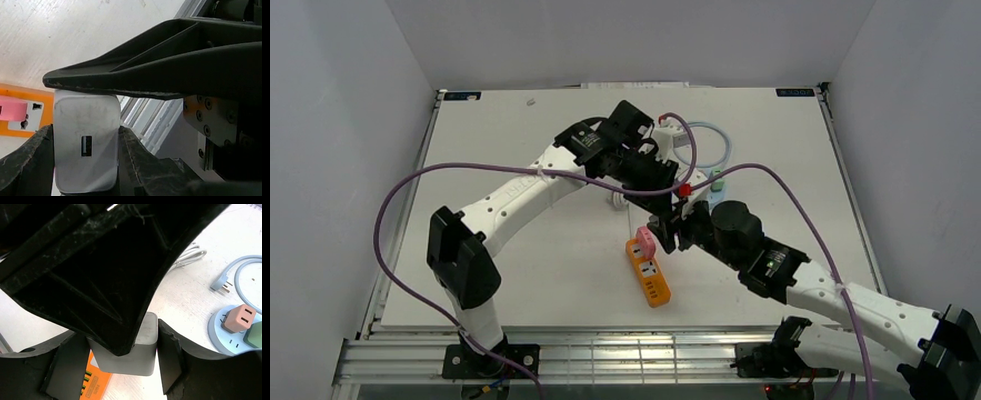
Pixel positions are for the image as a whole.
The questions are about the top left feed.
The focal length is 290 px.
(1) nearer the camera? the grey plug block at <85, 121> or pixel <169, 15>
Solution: the grey plug block at <85, 121>
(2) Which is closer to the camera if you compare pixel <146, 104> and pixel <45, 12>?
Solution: pixel <45, 12>
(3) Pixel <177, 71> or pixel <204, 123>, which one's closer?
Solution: pixel <177, 71>
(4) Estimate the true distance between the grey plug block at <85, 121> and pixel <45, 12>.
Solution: 0.220 m
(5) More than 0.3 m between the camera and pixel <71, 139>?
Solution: no
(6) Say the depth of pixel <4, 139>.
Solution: 0.323 m
